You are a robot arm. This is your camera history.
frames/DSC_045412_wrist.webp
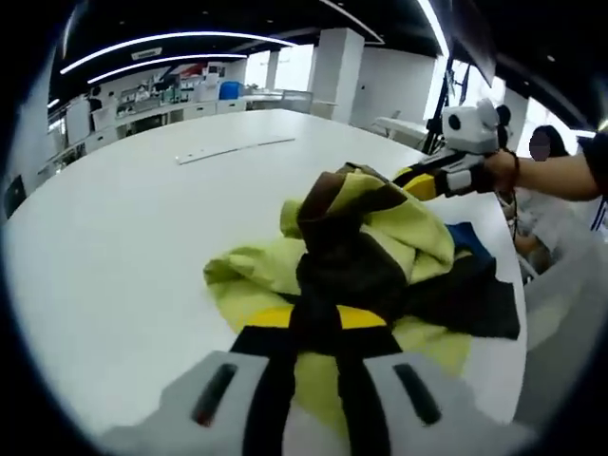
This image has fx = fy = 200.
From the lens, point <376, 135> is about 71.8 centimetres away.
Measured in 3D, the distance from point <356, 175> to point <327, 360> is 12.4 centimetres.
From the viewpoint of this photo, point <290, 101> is 235.5 centimetres away.
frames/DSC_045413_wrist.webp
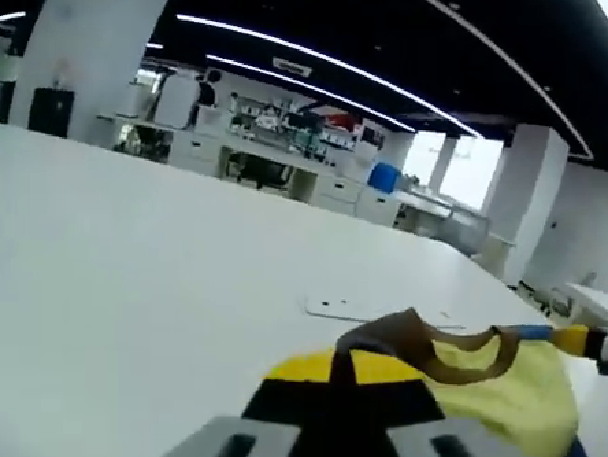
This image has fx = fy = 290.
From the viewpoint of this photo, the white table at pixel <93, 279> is 25.9 centimetres away.
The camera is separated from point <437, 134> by 511.3 centimetres.
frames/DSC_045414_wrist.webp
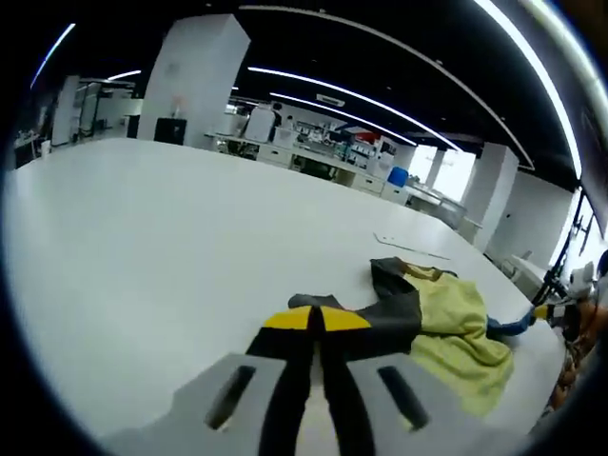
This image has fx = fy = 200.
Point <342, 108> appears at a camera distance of 517.8 centimetres.
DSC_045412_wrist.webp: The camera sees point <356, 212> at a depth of 14.0 centimetres.
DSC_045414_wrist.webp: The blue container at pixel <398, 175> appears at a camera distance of 237.6 centimetres.
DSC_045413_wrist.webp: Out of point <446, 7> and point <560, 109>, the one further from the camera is point <560, 109>.
